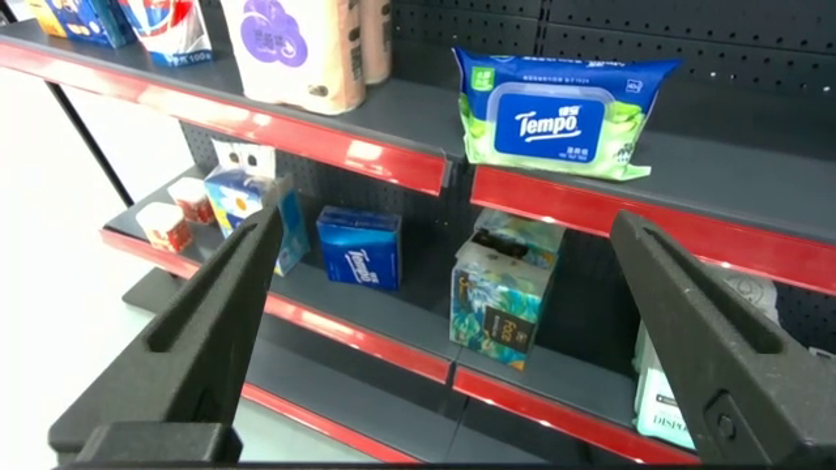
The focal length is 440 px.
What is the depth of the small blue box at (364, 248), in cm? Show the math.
True span ≈ 14.3 cm
Opposite edges: (319, 243), (398, 253)
Span in the image = √((398 - 319)² + (253 - 243)²) = 80 px
Depth = focal length × true span / span in the image = 440 × 14.3 / 80 = 78.7 cm
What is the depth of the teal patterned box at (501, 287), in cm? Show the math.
True span ≈ 13.2 cm
Opposite edges: (450, 273), (543, 299)
Span in the image = √((543 - 450)² + (299 - 273)²) = 97 px
Depth = focal length × true span / span in the image = 440 × 13.2 / 97 = 59.9 cm
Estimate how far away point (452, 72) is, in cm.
60.1
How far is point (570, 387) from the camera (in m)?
0.69
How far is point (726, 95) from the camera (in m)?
0.55
